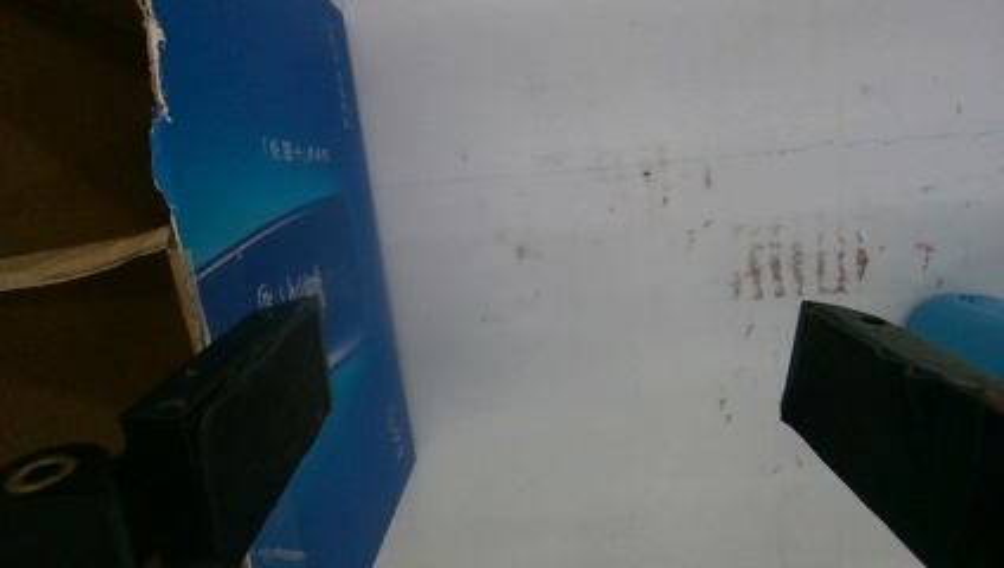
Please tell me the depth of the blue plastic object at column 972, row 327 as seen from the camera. Roughly 242 millimeters.
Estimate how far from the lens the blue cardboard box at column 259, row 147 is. The camera is 154 millimeters from the blue cardboard box at column 259, row 147.
